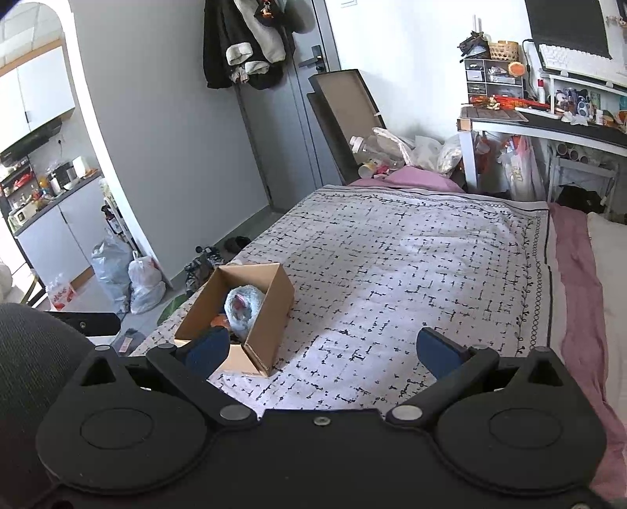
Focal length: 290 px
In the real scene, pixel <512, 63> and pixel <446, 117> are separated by 0.43 meters, point to point.
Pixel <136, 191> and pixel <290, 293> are 1.23 meters apart.
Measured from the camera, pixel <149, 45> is 1.05 meters away.
